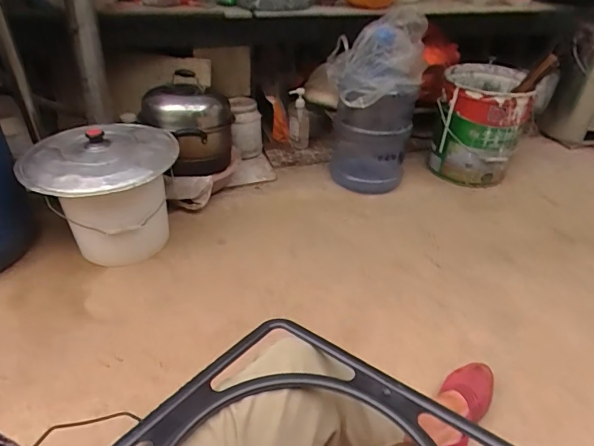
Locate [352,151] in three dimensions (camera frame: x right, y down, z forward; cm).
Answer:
(18.8, -24.2, 146.1)

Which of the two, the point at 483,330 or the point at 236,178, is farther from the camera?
the point at 236,178

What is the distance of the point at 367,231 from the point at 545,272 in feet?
1.566

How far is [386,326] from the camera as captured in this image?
39.34 inches

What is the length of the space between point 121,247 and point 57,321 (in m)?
0.226

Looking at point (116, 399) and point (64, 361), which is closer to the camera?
point (116, 399)

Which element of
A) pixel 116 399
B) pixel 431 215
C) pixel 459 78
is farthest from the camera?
pixel 459 78

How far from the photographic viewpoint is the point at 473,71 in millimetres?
1509

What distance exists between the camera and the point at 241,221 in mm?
1233

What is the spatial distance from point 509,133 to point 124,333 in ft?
4.040

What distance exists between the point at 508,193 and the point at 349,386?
1210 mm

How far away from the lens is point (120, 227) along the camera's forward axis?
1032 mm

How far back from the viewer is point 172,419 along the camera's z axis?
0.410m

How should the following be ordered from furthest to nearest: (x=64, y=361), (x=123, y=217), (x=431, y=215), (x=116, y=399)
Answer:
1. (x=431, y=215)
2. (x=123, y=217)
3. (x=64, y=361)
4. (x=116, y=399)

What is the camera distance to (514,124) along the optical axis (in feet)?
4.382

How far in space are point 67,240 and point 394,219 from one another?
93.1 cm

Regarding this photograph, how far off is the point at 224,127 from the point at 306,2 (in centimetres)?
49.9

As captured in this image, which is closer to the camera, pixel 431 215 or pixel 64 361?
pixel 64 361

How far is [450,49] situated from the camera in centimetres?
156.2

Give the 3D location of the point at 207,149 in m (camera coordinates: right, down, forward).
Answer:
(-0.262, -0.215, 1.271)

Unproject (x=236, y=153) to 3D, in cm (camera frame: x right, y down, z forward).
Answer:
(-19.4, -22.5, 139.1)

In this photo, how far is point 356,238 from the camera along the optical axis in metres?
1.187

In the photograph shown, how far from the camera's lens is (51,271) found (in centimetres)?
107.5
